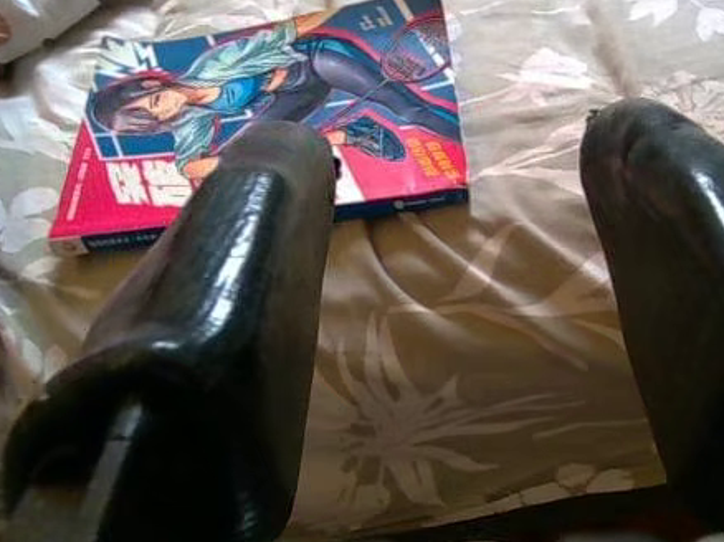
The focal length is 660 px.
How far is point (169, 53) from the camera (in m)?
0.404
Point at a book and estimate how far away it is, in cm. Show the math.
Location: (362, 70)
Endpoints: (72, 151), (455, 92)
Size in pixels = sqrt((455 - 72)**2 + (151 - 92)**2) = 388 px
True size ~ 21.0 cm
Depth = focal length * true size / size in pixels = 660 * 21.0 / 388 = 35.7 cm
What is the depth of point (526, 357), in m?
0.323
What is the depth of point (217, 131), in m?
0.361
